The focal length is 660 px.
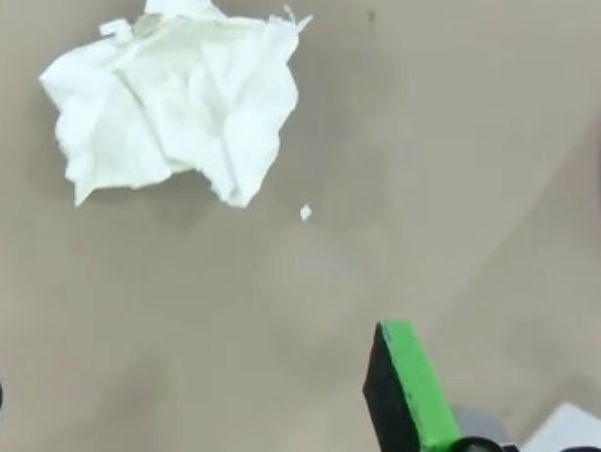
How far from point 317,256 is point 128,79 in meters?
0.10

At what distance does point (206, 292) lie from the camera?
0.799 feet

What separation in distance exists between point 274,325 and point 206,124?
93mm

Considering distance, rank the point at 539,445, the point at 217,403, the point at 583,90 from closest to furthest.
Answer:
the point at 583,90, the point at 217,403, the point at 539,445

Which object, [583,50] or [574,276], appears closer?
[583,50]

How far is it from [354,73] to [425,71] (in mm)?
26

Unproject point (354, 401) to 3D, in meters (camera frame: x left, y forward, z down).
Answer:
(-0.024, 0.278, 0.075)

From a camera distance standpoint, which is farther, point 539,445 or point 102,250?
point 539,445

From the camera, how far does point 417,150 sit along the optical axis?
9.34 inches

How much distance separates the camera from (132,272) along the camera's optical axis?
235 millimetres

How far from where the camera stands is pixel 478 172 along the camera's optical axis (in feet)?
0.81

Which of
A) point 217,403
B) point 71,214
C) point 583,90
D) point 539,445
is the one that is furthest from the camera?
point 539,445

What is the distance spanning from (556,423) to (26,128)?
0.891 feet

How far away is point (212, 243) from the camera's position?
0.24 meters

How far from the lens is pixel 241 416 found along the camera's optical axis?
10.63 inches

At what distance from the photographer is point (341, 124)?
228 mm

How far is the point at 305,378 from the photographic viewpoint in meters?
0.27

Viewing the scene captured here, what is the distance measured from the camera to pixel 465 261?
260mm

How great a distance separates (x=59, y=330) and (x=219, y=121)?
108 mm

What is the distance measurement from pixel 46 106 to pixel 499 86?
161 mm

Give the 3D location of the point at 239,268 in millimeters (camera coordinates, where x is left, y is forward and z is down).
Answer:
(22, 242, 16)

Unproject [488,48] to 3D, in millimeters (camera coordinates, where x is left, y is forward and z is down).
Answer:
(-69, 227, -63)

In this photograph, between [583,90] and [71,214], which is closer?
[71,214]
